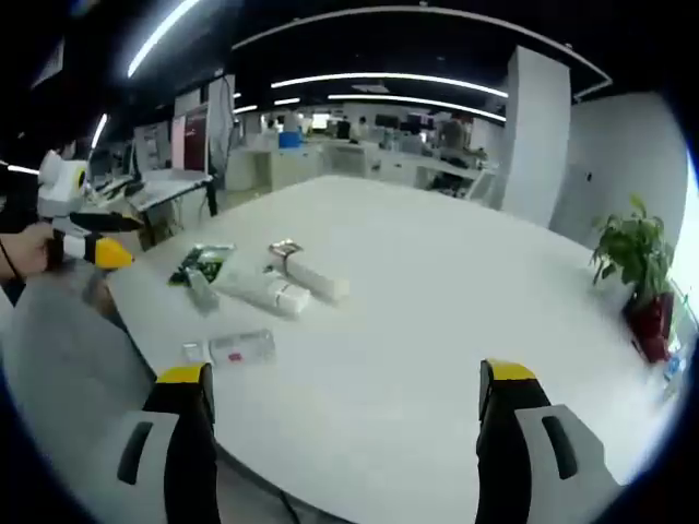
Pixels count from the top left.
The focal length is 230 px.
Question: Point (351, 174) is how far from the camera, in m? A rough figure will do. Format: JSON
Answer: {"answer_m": 2.08}

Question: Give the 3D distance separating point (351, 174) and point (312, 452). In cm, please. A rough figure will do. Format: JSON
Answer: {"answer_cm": 218}

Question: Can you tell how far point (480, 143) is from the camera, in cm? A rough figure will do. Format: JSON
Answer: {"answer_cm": 389}

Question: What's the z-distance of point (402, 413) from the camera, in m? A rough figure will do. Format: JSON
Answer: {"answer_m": 0.21}

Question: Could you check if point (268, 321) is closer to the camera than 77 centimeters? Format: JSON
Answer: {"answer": true}

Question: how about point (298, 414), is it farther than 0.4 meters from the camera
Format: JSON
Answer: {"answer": false}

